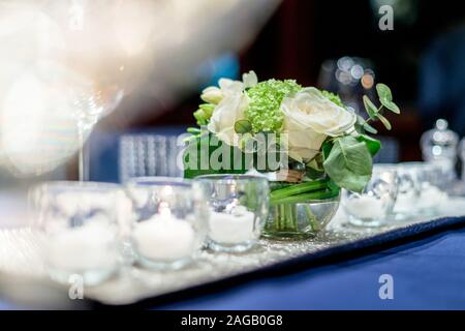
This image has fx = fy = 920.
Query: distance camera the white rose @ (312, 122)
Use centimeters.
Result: 87.9 centimeters
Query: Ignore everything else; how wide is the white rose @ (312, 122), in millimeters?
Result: 64 millimeters
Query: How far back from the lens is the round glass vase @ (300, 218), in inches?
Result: 36.1 inches
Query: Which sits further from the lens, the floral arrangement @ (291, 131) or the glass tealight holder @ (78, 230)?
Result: The floral arrangement
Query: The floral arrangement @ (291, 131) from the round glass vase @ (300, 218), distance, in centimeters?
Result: 9.1 centimeters
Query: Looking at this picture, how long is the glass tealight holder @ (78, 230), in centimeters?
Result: 8.3 centimeters
